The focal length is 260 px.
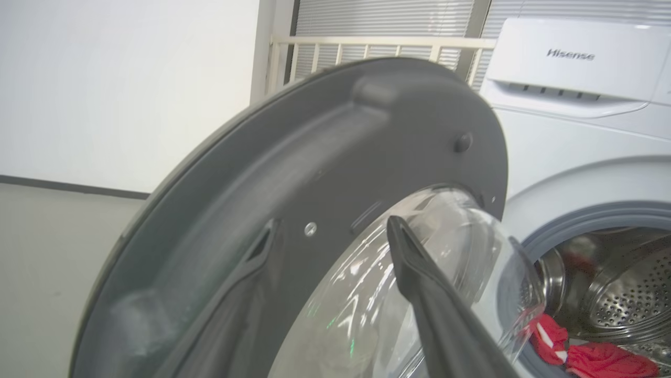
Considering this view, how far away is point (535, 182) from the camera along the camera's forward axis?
0.35 meters

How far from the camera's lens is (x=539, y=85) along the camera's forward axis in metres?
0.34

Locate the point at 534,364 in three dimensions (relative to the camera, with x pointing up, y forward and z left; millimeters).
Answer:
(-306, 418, -344)

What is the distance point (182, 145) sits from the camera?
4.374 ft

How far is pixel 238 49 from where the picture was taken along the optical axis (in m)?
1.22

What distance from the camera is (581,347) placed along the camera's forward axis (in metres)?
0.42

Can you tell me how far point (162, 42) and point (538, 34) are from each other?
1.46 m

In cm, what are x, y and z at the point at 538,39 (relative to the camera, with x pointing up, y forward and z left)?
(20.0, 33.4, -27.9)

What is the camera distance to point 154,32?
1.16 meters

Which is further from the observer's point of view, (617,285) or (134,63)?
(134,63)

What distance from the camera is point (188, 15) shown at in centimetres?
115.6

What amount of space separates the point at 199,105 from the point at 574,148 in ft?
4.68

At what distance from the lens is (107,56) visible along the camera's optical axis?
3.822 feet

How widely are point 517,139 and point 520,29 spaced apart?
0.506 ft

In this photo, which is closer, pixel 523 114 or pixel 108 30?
pixel 523 114

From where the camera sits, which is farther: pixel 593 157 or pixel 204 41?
pixel 204 41

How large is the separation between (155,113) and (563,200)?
1580 mm

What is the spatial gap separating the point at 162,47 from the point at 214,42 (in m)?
0.25

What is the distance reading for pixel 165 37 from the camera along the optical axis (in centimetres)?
117.2

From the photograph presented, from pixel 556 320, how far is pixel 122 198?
1.82 meters

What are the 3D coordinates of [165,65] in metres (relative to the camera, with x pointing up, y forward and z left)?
(0.582, 1.208, 0.814)

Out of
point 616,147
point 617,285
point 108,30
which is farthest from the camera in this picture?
point 108,30

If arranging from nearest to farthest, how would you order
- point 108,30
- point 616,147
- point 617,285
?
point 616,147 < point 617,285 < point 108,30
